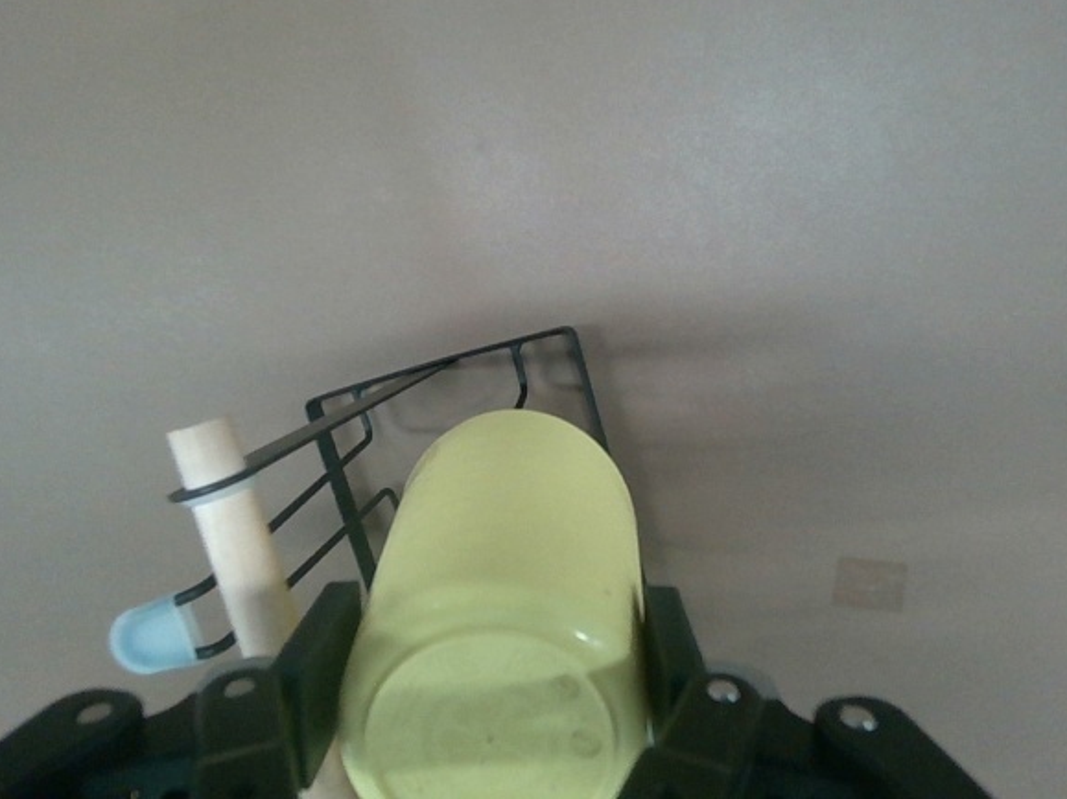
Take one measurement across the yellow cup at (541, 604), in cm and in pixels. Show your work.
True size ≈ 5.4 cm
Endpoints: (369, 604), (640, 604)
Size in the image = 640 - 369 = 271 px
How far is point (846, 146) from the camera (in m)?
0.290
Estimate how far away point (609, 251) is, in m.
0.311
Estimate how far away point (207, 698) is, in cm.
11.1
